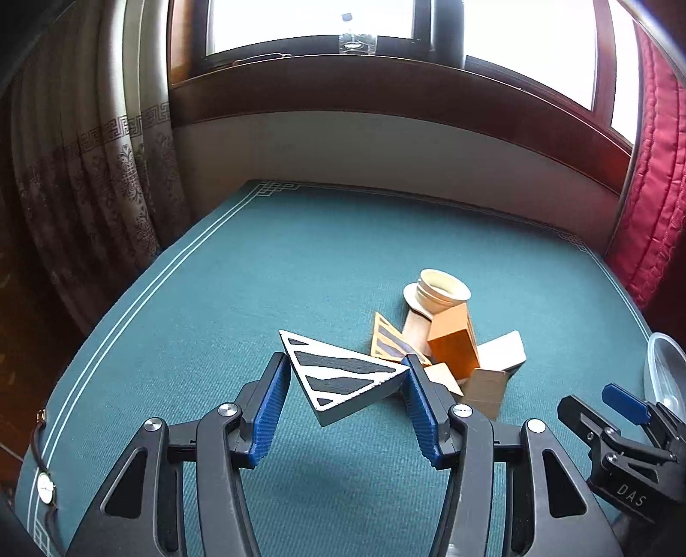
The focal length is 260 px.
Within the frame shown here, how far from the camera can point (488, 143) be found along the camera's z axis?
0.38m

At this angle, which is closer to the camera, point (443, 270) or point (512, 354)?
point (512, 354)

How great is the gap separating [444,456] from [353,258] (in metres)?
0.25

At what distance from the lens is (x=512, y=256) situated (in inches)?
12.81

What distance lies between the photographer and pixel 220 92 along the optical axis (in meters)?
0.38

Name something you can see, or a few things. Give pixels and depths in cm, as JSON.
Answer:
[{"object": "orange striped triangle", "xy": [388, 340], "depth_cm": 17.4}, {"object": "green table", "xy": [266, 274], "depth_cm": 27.1}, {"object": "orange block", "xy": [455, 338], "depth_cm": 16.5}]

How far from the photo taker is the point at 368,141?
16.81 inches

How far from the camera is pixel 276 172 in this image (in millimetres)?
496

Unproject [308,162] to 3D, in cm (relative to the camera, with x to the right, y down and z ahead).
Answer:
(-6.8, -25.3, 47.2)

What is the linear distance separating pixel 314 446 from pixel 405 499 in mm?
67

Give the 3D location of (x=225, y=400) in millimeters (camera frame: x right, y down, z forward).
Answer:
(-83, 78, 162)

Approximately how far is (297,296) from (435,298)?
12.6 cm

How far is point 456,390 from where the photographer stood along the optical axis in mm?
142

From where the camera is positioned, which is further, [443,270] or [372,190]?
[372,190]

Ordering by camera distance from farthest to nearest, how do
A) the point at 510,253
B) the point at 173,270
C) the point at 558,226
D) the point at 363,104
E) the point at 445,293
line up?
the point at 558,226 > the point at 363,104 > the point at 510,253 > the point at 173,270 > the point at 445,293

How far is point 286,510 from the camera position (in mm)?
109

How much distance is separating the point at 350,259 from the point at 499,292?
0.18 meters

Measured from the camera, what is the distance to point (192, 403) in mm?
156
